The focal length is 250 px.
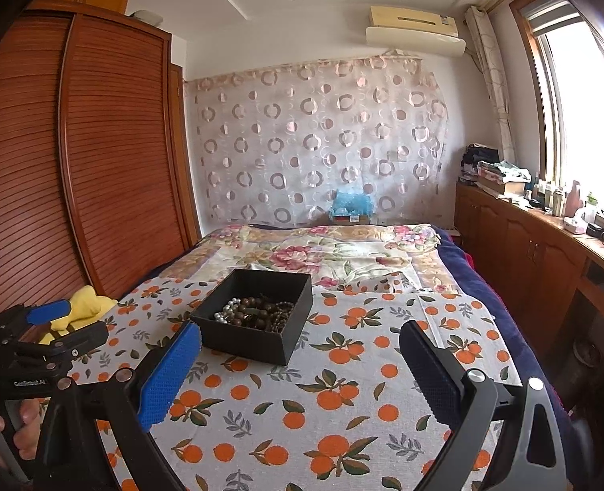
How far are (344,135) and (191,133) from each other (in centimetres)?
145.1

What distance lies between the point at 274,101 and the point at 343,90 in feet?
1.999

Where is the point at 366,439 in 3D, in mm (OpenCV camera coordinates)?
(61, 178, 169)

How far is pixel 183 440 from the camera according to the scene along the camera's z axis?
0.168 metres

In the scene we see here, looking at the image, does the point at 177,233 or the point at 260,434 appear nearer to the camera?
the point at 260,434

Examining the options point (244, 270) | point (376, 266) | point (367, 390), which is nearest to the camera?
point (367, 390)

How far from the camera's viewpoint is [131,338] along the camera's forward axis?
12.22 inches

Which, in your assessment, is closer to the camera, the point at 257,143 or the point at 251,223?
the point at 257,143

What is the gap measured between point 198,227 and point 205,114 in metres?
1.155

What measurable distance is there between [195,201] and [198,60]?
59.49 inches

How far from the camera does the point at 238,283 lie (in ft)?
1.265

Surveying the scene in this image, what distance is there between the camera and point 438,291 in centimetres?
82.4

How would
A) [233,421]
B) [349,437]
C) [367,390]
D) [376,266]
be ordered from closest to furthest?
1. [349,437]
2. [233,421]
3. [367,390]
4. [376,266]

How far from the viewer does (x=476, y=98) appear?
4.962 ft

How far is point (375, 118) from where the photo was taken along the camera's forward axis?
1814mm

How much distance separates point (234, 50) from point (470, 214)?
257.4cm

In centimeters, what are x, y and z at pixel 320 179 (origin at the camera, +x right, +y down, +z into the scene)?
(16.4, -58.3, 210.1)

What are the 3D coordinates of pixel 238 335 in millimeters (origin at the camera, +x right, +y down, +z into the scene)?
(-73, 103, 263)

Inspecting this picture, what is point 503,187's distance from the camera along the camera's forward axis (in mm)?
1182

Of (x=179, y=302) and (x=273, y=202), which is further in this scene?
(x=273, y=202)

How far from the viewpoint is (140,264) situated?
3.343ft

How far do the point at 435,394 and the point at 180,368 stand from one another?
3.91 inches

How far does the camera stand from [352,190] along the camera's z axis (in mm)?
2109
